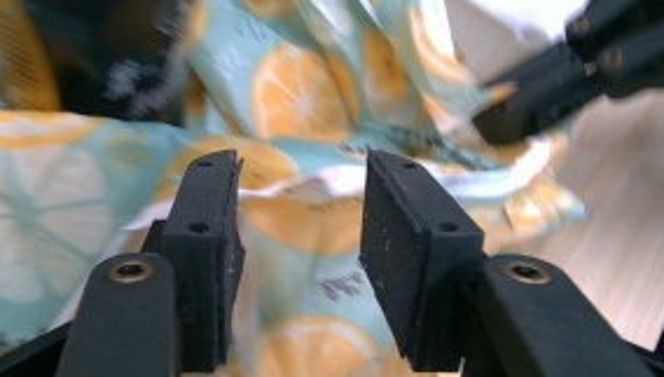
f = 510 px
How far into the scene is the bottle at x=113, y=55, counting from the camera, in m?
0.110 m

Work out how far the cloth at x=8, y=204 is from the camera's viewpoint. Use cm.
11.8 cm

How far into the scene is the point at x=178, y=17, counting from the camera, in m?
0.115 m

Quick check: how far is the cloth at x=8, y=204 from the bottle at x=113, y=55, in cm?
4.8 cm

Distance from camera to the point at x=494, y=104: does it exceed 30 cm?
nope

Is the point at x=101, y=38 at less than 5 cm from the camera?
nope

